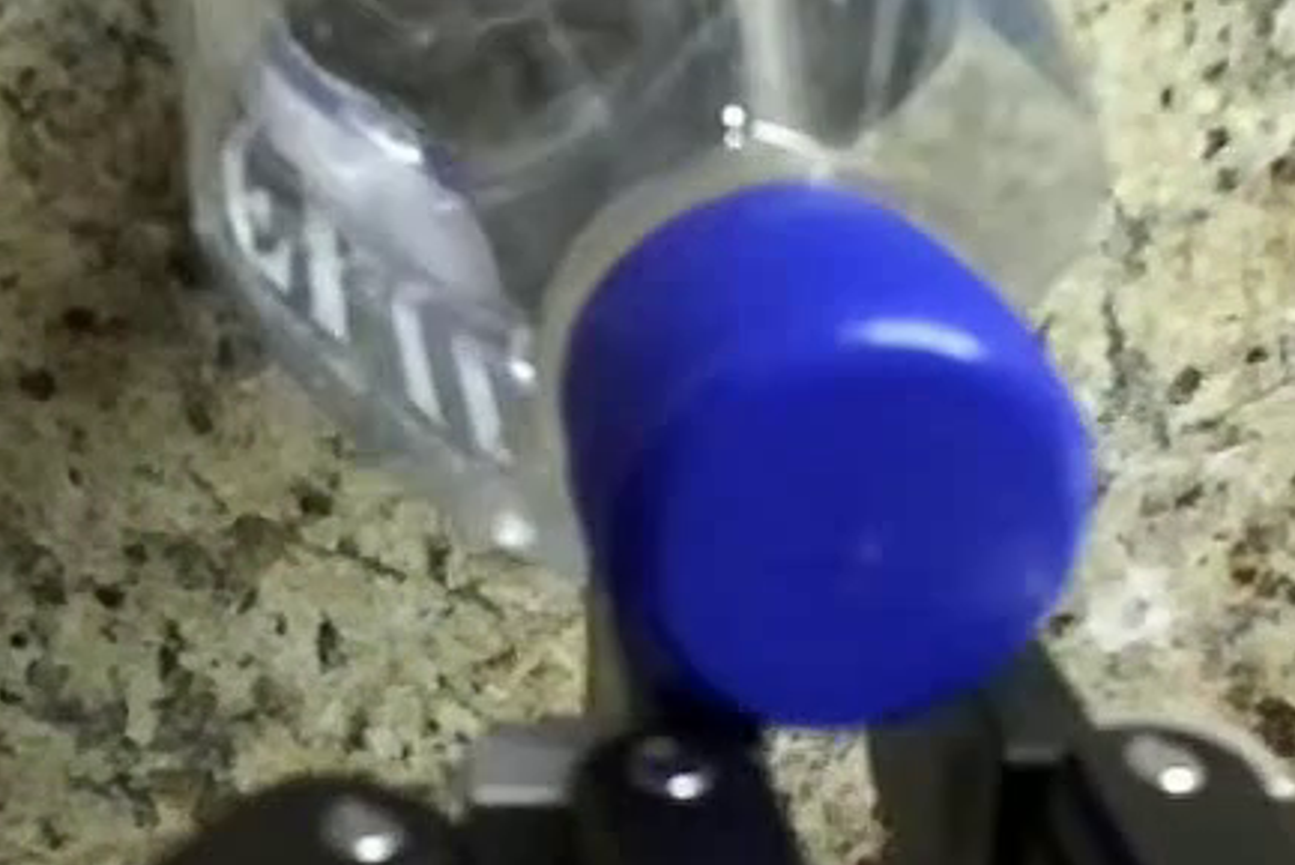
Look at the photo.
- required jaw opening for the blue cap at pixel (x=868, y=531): 28 mm
